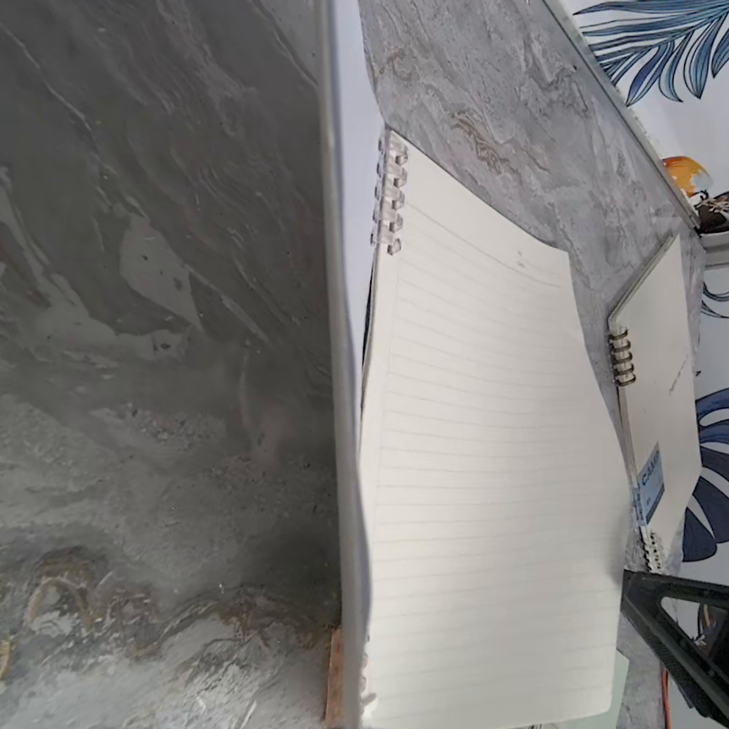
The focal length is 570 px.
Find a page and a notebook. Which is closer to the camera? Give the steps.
Page: pixel (494, 469), depth ≈ 33.6 cm
Notebook: pixel (652, 353), depth ≈ 51.6 cm
Compare the depths: 33.6 < 51.6
Answer: page
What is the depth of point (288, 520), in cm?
22.9
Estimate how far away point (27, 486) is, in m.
0.161
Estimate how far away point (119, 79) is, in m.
0.173
